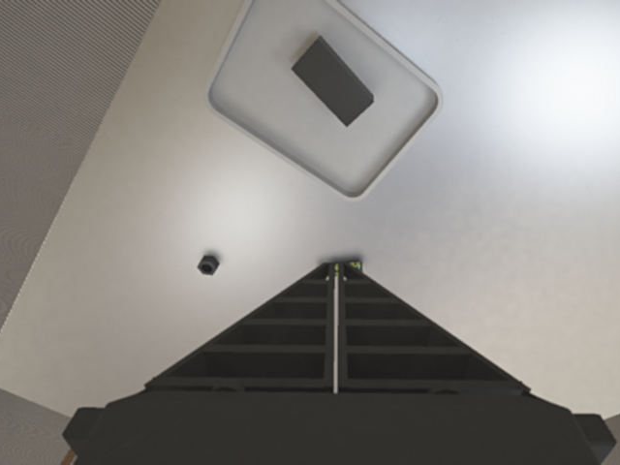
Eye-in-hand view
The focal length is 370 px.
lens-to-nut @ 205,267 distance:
21.9 in
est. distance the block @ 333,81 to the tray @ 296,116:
2.6 in
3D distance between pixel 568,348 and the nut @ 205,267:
22.6 in
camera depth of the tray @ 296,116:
16.3 in
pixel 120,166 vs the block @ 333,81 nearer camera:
The block @ 333,81
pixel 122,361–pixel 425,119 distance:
26.9 in
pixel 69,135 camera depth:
59.7 in
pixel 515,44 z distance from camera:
13.8 in
